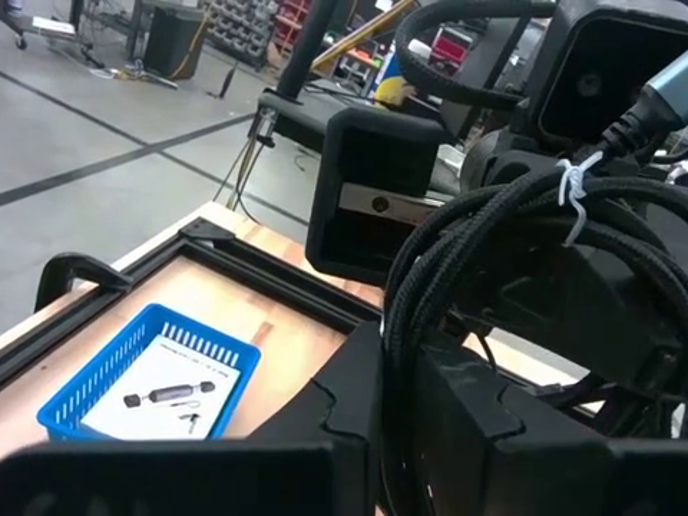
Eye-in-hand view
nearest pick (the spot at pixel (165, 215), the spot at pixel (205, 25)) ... the spot at pixel (165, 215)
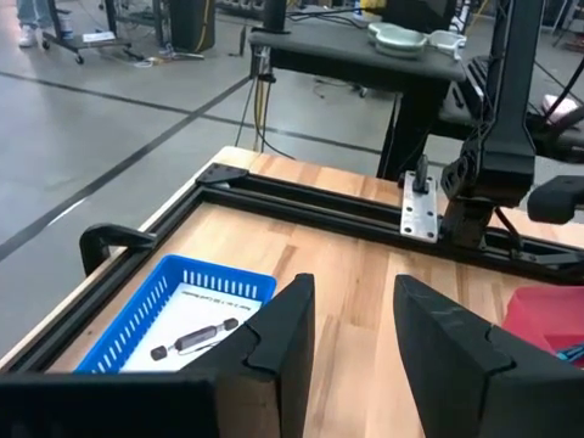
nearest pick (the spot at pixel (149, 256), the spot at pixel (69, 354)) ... the spot at pixel (69, 354)
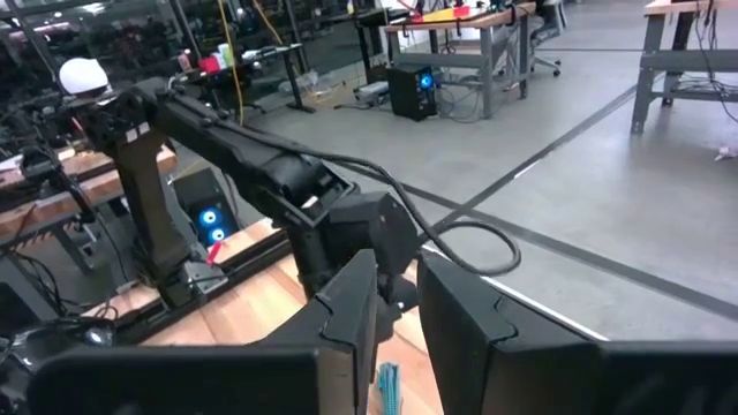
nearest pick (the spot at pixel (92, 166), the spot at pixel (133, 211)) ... the spot at pixel (133, 211)
